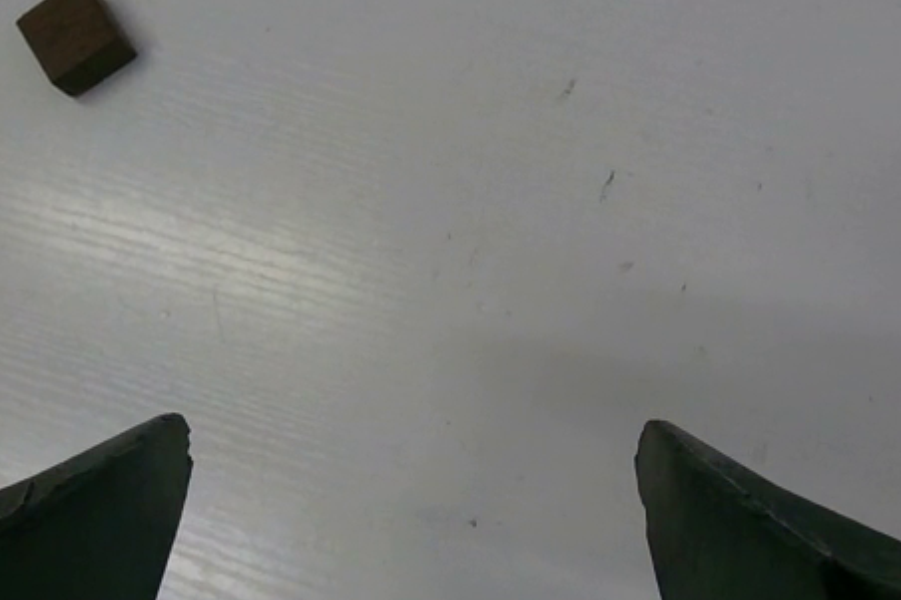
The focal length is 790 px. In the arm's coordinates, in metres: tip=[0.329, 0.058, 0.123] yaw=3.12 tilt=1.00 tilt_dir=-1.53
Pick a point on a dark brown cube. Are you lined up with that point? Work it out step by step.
Dark brown cube: pixel (78, 44)
Spot straight below the gripper: (459, 437)
Error right in the image ≈ -0.131 m
Error up in the image ≈ 0.134 m
Image right, in the arm's axes = (cos(yaw), sin(yaw)) = (cos(3.12), sin(3.12)) = (-1.000, 0.022)
Image up, in the arm's axes = (-sin(yaw), cos(yaw)) = (-0.022, -1.000)
Move = error right × image right + error up × image up = -0.131 × (-1.000, 0.022) + 0.134 × (-0.022, -1.000) = (0.128, -0.137) m
Goal = tip + move = (0.329, 0.058) + (0.128, -0.137) = (0.457, -0.079) m
Distance to move = √(0.128² + (-0.137)²) = 0.187 m
Lined up (within 0.02 m)? 0.187 ≥ 0.02, so no
